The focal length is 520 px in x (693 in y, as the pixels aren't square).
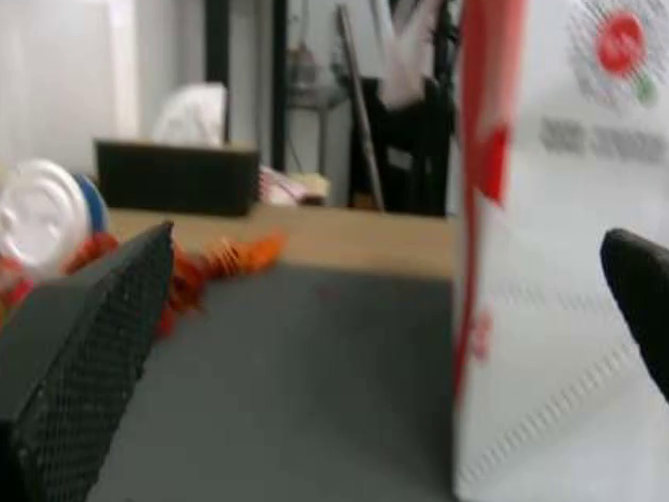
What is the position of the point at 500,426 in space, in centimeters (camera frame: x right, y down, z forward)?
(8.8, 6.9, 27.5)

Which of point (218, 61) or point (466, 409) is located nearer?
point (466, 409)

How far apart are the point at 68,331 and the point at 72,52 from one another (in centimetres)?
84.1

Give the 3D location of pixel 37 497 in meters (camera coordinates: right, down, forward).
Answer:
(-0.039, 0.024, 0.070)

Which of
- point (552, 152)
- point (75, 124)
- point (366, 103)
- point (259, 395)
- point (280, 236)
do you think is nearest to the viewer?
point (552, 152)

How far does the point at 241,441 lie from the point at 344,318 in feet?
0.585

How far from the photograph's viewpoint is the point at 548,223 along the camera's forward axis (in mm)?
250

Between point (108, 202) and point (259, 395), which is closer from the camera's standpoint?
point (259, 395)

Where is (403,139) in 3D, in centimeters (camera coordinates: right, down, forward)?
(37.2, -45.2, 276.9)

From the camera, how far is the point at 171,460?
31.6cm

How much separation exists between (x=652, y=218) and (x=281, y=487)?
8.72 inches

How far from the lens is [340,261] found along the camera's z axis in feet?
2.085

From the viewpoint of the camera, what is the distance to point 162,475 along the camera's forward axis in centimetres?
30.5

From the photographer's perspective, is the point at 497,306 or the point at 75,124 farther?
the point at 75,124

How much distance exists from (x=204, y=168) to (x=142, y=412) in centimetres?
43.8

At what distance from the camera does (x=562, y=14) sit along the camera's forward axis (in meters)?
0.230

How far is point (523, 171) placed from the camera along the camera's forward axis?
0.811ft

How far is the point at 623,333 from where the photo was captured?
25.3 centimetres

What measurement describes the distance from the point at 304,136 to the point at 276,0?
1.851 feet

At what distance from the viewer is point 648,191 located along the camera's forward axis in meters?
0.239

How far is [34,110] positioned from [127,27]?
0.604 ft

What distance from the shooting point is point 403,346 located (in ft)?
1.484

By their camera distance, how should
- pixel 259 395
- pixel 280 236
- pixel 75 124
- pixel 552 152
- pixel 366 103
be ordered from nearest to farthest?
1. pixel 552 152
2. pixel 259 395
3. pixel 280 236
4. pixel 75 124
5. pixel 366 103
